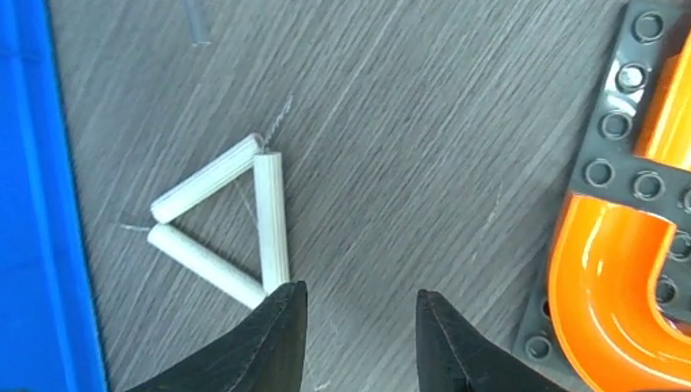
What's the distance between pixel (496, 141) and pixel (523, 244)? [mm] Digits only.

39

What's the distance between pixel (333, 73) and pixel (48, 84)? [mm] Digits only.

121

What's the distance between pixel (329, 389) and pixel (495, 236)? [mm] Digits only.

93

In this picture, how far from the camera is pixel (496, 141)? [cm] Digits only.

21.2

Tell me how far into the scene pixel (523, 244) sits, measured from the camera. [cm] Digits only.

21.3

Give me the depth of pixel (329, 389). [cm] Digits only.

23.9

